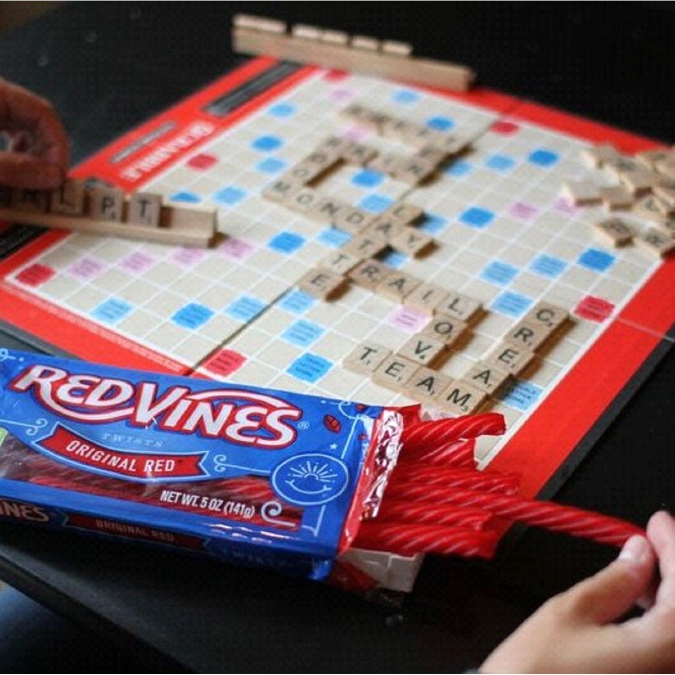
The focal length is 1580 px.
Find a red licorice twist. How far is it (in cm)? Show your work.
Position in the image: (544, 514)
Edge pixels: (397, 496), (642, 532)
Span in pixels = √((642 − 397)² + (532 − 496)²) = 248 px
True span ≈ 11.5 cm
Depth = focal length × true span / span in pixels = 1580 × 11.5 / 248 = 73.3 cm
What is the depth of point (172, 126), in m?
1.07
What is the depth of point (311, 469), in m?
0.74
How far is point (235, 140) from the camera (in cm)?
106.6
